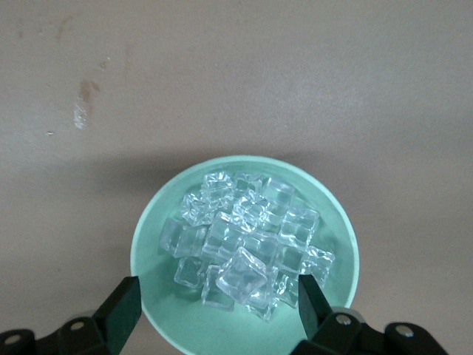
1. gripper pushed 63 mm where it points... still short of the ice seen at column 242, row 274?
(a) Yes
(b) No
(b)
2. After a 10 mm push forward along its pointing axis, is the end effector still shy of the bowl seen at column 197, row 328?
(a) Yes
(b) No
(a)
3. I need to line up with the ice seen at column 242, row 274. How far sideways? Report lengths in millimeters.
right 14 mm
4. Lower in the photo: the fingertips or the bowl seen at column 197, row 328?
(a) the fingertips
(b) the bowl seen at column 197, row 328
(b)
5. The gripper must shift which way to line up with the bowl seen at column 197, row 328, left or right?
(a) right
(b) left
(b)
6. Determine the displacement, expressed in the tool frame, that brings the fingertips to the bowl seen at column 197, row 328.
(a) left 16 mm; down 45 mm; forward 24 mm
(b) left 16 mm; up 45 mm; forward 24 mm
(a)
